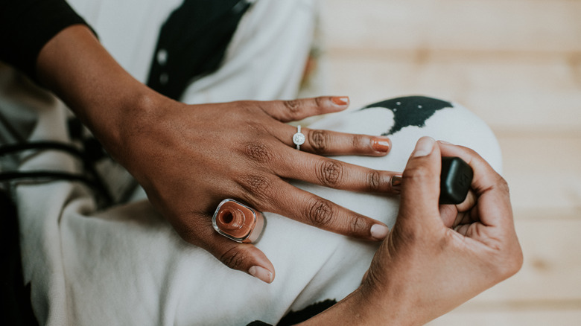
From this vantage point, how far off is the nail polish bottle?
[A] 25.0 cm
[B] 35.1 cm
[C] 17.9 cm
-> A
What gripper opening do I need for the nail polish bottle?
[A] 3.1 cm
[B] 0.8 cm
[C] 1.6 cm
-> A
